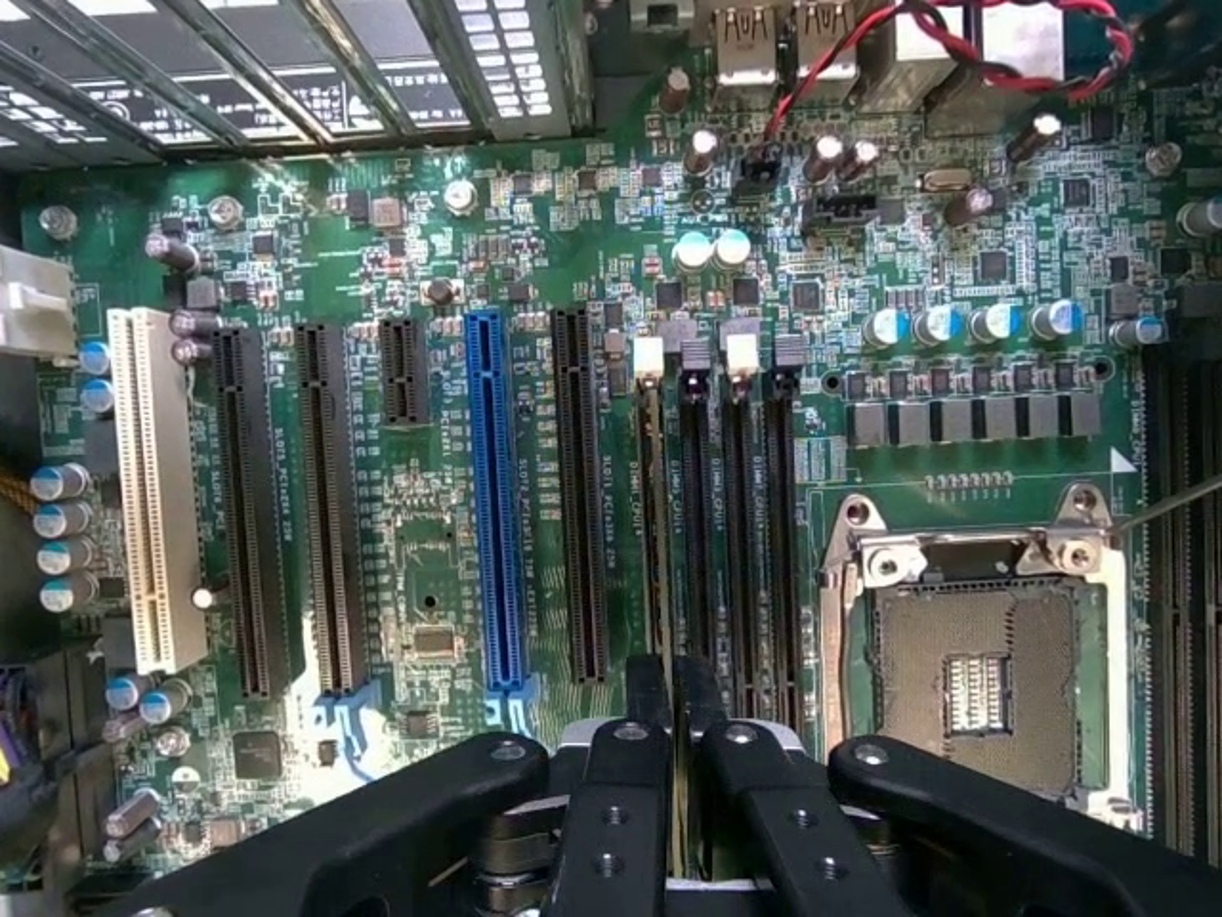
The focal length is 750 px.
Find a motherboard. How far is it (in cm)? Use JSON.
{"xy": [443, 430], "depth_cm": 18.9}
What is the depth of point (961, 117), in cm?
17.8
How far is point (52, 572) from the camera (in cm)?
18.2
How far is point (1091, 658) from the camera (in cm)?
18.8
